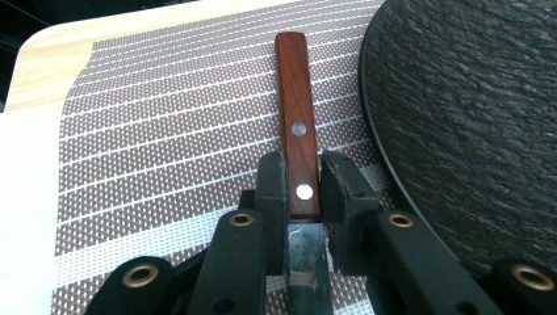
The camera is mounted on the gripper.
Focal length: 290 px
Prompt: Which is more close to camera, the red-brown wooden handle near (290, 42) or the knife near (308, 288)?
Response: the knife

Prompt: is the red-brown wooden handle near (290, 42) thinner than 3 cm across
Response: yes

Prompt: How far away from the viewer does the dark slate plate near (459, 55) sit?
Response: 13.3 cm

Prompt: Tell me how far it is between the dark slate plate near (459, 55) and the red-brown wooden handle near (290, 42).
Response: 8.1 cm

